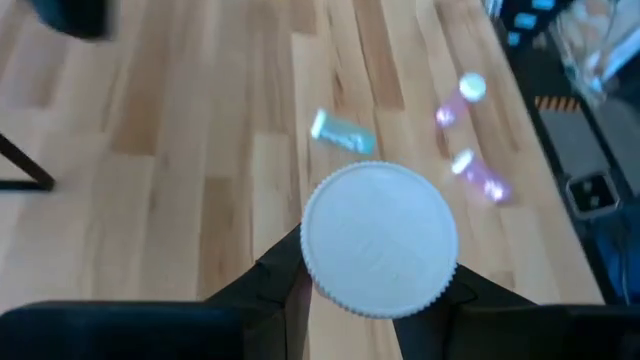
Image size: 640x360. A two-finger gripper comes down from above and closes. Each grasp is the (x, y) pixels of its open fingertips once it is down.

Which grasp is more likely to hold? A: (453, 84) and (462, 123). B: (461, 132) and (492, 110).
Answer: A

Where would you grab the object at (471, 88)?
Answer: [[441, 89], [474, 117]]

